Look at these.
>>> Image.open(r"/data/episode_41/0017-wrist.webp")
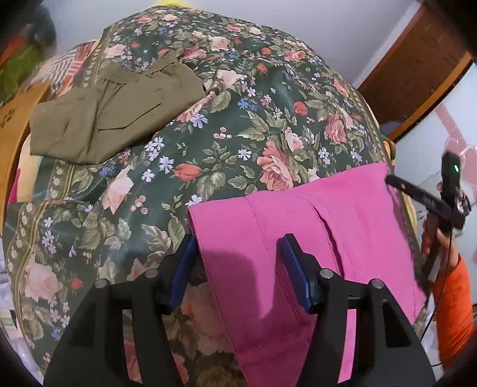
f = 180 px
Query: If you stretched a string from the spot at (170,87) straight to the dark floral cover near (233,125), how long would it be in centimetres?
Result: They're about 13.7cm apart.
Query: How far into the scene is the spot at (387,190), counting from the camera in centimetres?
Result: Somewhere near 23.0cm.
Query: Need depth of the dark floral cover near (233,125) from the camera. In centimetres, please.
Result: 19.0cm or so.
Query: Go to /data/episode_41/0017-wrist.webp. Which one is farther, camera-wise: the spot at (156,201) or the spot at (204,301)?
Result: The spot at (156,201) is the more distant one.
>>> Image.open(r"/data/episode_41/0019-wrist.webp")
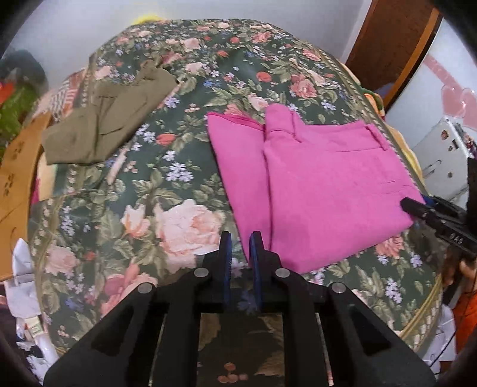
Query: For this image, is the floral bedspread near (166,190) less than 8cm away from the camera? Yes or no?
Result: no
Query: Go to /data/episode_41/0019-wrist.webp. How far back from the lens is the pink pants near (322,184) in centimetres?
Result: Estimated at 14.6cm.
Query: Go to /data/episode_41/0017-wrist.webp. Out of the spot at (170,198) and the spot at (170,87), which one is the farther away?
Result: The spot at (170,87) is further.
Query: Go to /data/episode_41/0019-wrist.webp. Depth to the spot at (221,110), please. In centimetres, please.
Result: Looks like 21.1cm.
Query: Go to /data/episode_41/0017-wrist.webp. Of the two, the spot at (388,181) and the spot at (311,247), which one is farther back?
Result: I'd go with the spot at (388,181).
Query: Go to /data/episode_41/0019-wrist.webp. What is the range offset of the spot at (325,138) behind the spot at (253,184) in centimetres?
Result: Roughly 5.9cm farther from the camera.
